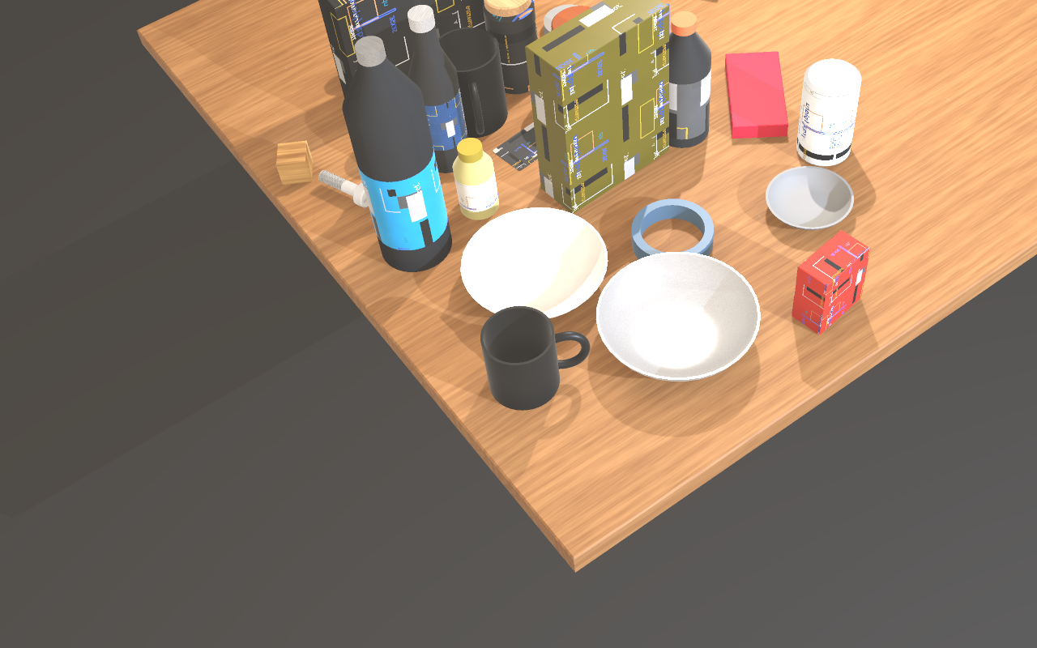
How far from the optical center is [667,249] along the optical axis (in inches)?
58.62

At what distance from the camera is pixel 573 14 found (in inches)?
62.21

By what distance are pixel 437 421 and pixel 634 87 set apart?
0.856m

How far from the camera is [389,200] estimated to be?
1.408 meters

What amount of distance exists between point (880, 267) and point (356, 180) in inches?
26.02

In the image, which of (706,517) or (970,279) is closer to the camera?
(970,279)

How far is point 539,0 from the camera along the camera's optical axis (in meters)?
1.802

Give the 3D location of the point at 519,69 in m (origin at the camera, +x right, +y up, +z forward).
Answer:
(0.002, 0.335, 1.641)

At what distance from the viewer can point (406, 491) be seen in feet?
6.765

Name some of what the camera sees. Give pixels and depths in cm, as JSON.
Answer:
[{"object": "bowl", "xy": [535, 262], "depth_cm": 149.2}, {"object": "box", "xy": [756, 95], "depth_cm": 160.7}]

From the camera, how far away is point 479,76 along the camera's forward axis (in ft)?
5.121

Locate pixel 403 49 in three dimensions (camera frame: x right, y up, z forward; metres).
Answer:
(-0.150, 0.358, 1.625)

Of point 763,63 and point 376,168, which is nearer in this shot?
point 376,168

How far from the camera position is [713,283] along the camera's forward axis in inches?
56.13

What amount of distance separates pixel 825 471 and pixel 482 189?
2.744ft

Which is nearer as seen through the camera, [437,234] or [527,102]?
[437,234]

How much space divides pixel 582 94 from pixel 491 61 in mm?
197

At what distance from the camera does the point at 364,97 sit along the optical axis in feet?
4.301
